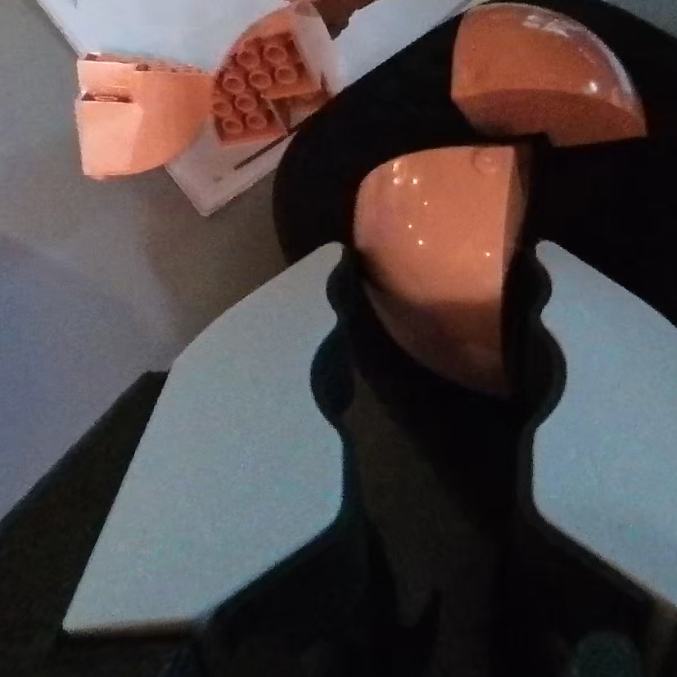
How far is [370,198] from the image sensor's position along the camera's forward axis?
13.2cm

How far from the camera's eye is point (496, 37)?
0.146m

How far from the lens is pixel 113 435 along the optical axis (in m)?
0.090

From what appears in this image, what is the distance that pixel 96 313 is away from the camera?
0.211 m

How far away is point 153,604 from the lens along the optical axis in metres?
0.070

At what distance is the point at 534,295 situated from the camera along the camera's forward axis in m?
0.117

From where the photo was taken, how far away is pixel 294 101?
8.51 inches

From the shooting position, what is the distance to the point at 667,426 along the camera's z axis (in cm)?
7.9
